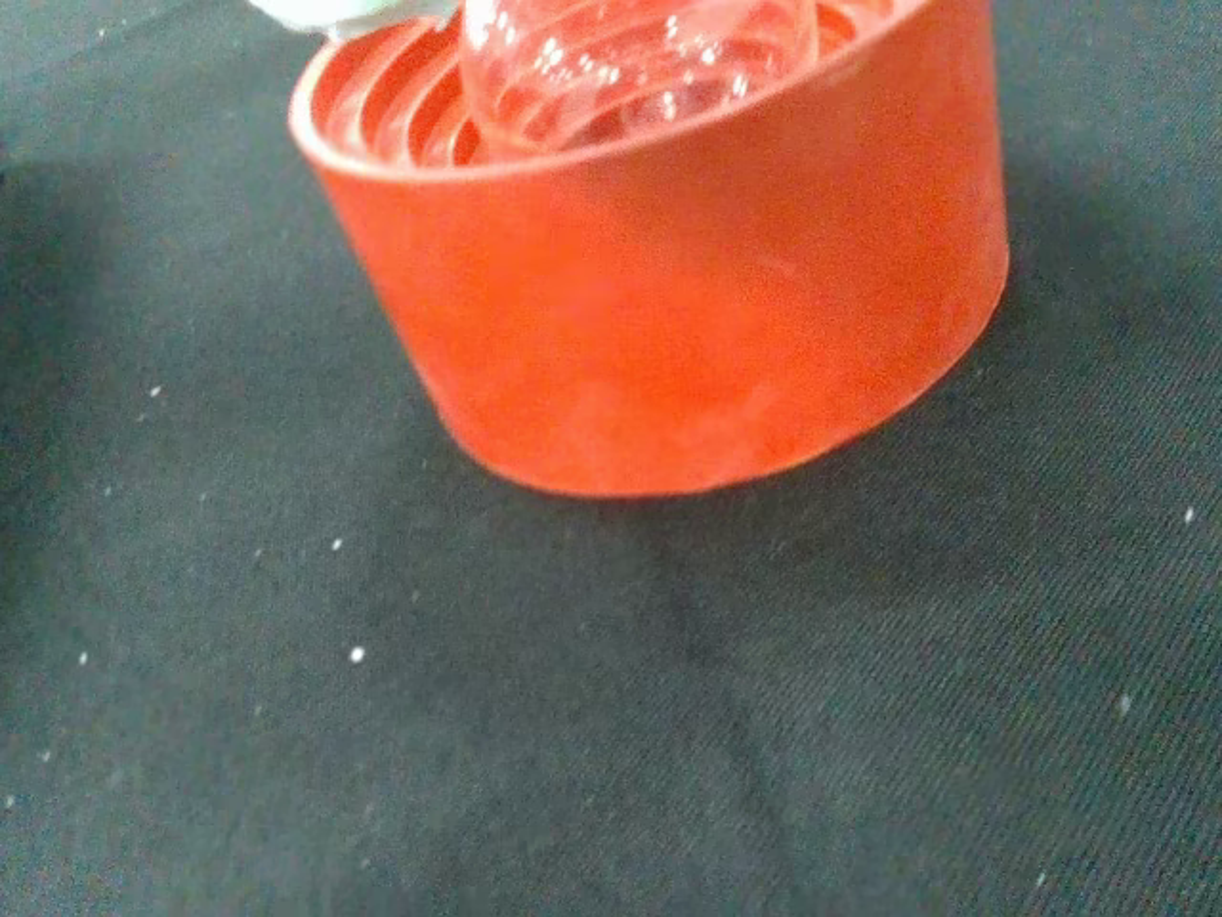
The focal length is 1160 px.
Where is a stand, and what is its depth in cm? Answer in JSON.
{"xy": [686, 287], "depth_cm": 13.5}
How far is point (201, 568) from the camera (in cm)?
17.3
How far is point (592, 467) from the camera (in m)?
0.156
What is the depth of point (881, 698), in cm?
12.4
